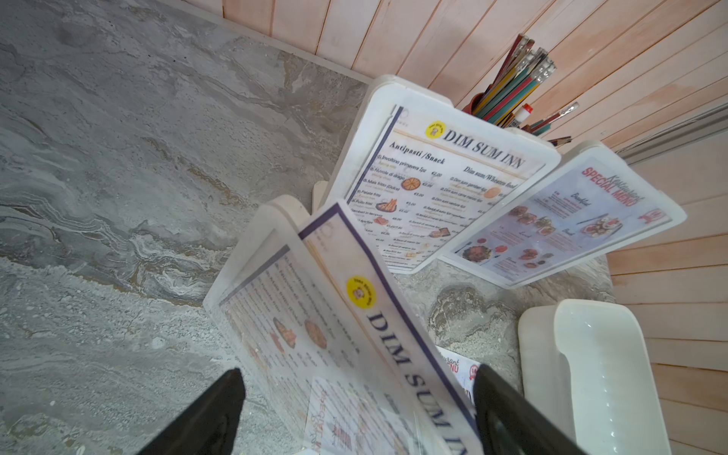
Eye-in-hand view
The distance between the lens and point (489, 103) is 32 centimeters.
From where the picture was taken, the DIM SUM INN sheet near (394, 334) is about 9 centimeters away.
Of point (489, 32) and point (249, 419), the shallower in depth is point (249, 419).
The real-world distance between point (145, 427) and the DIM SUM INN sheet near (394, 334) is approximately 27 centimeters.
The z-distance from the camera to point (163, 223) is 27 centimeters.
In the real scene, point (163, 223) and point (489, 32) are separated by 49 centimeters, point to point.
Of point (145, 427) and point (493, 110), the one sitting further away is point (493, 110).
